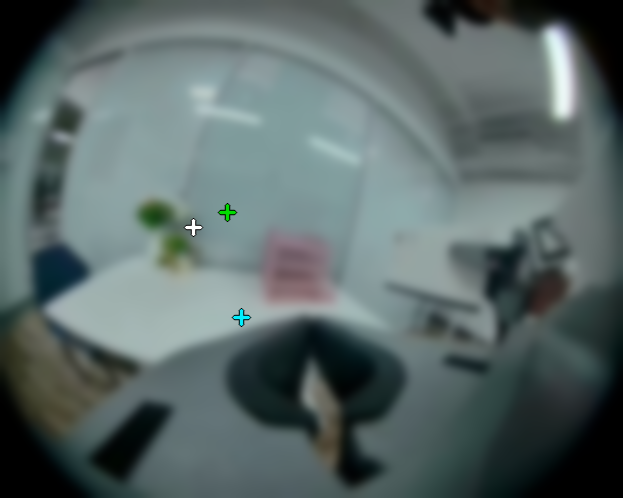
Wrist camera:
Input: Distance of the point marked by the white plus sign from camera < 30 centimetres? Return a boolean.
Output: false
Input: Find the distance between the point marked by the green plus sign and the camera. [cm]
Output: 74.4 centimetres
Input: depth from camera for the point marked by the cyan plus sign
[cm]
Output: 44.0 centimetres
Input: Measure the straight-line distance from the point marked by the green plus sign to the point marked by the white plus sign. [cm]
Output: 21.2 centimetres
